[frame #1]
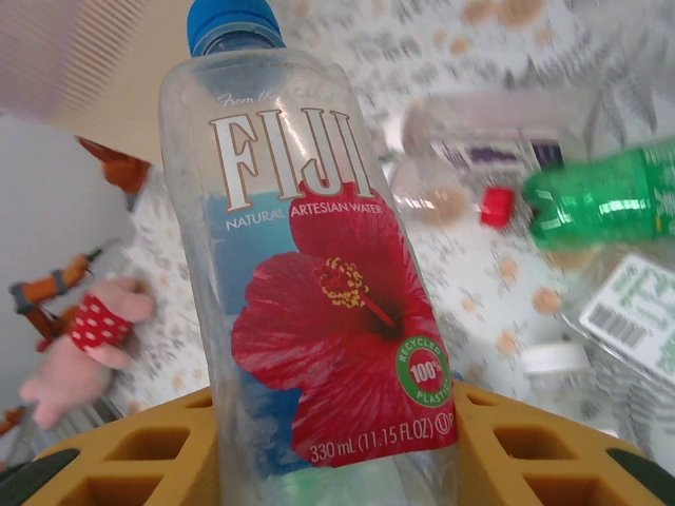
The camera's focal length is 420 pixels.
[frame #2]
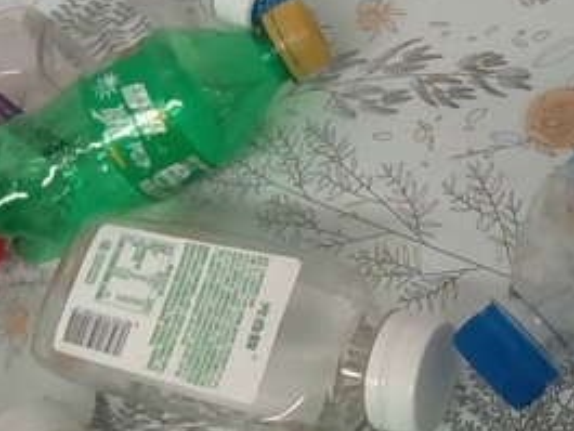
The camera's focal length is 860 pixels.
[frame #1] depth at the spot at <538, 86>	34.5 cm
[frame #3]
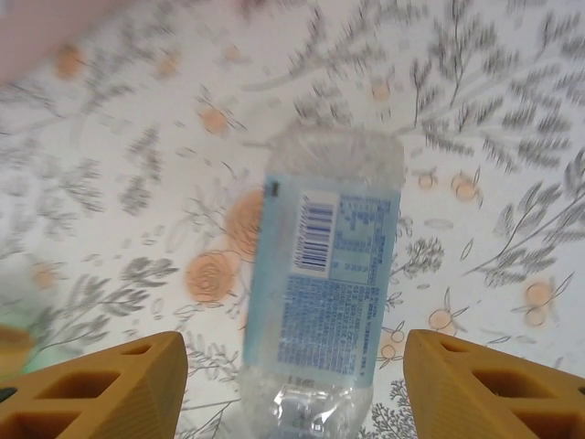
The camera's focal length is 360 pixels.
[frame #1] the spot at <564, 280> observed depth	30.1 cm
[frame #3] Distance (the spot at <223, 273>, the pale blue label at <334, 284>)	8.1 cm
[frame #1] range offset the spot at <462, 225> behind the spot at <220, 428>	28.6 cm
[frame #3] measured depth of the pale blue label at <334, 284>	13.6 cm
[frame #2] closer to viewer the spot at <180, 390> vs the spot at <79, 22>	the spot at <180, 390>
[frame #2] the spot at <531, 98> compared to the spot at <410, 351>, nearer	the spot at <410, 351>
